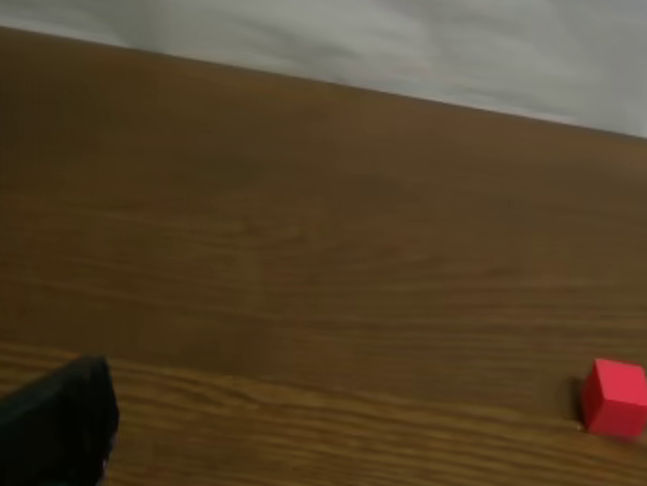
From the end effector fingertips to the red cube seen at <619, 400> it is 9.5 inches.
